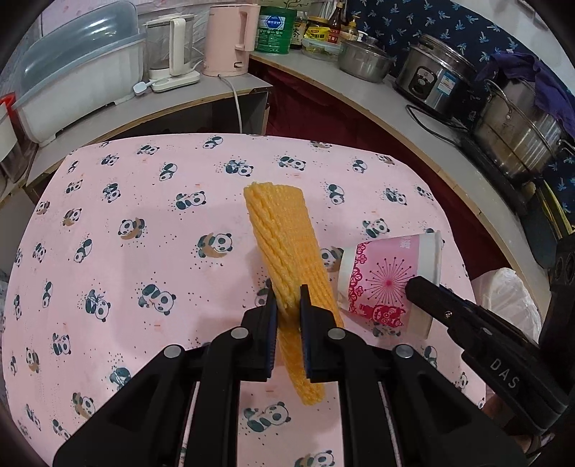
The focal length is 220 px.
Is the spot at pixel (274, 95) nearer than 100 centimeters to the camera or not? Yes.
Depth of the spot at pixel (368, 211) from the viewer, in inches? It's 10.4 inches away.
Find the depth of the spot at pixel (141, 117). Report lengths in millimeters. Maybe 354 millimeters.
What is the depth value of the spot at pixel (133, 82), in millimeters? I'd say 358 millimeters.
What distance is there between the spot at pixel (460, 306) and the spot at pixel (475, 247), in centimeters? 40.6 centimeters
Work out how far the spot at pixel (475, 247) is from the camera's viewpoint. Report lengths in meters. Roughly 0.358 meters from the viewpoint.
